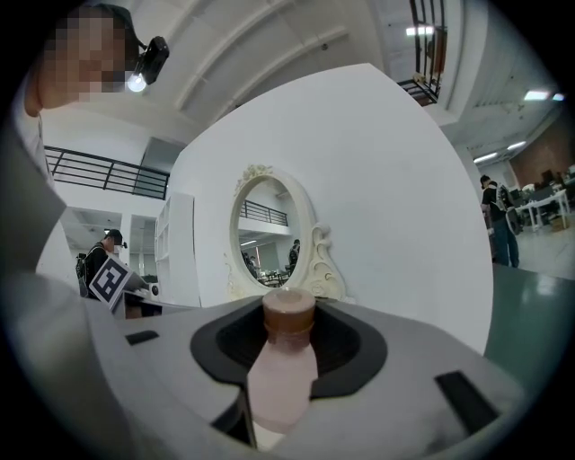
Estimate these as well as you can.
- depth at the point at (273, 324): 78 mm
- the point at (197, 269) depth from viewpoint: 1186 mm
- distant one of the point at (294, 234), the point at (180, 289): The point at (180, 289)
